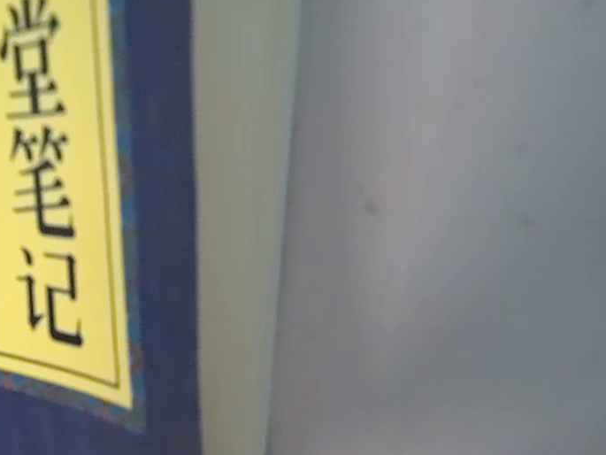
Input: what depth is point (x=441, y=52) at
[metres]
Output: 0.084 metres
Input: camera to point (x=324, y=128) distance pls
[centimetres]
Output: 8.6 centimetres
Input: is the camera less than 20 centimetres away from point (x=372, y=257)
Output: yes
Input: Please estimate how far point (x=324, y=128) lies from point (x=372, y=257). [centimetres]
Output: 1.7 centimetres
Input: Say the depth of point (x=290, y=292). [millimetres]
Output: 86 millimetres
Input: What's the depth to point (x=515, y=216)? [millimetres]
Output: 83 millimetres
